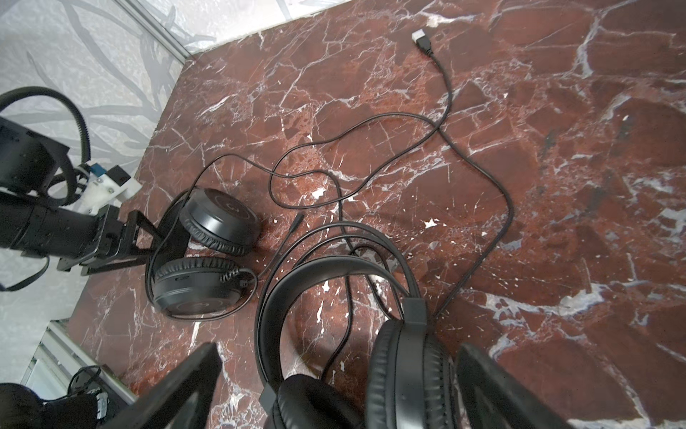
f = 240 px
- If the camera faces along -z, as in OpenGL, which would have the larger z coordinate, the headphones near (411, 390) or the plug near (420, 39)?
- the headphones
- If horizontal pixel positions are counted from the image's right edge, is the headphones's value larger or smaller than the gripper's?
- smaller
